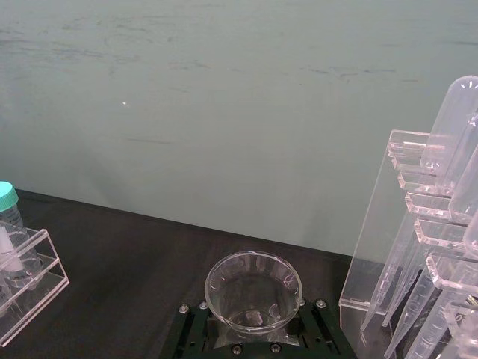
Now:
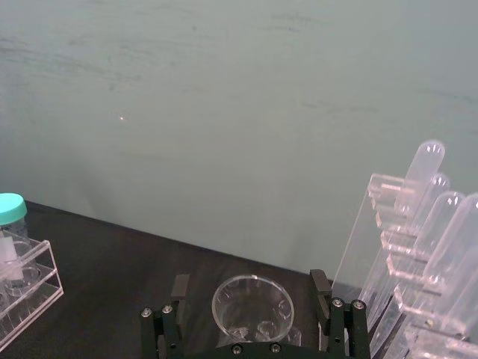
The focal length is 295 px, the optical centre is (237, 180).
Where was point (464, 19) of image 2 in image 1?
out of view
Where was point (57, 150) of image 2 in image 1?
[65, 142]
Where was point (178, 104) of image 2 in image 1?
[180, 83]
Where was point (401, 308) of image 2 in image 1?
[436, 282]
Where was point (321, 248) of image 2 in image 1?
[340, 225]
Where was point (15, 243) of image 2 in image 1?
[12, 233]
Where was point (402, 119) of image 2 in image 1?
[424, 77]
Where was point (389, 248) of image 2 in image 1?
[416, 211]
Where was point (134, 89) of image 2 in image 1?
[134, 71]
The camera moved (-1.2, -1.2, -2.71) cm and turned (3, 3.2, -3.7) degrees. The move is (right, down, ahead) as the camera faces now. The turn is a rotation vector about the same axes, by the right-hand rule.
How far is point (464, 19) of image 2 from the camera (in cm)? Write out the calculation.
Same point in image 1: out of view, so can't triangulate
Depth ≈ 44.2 cm
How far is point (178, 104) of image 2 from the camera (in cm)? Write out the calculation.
Same point in image 1: (180, 83)
Lens distortion: small
Without the rotation = (180, 83) rotated by (-3, -3.2, 3.7) degrees = (170, 95)
Shift in y = 95 - 104 = -9 px, too small to triangulate
Depth ≈ 62.8 cm
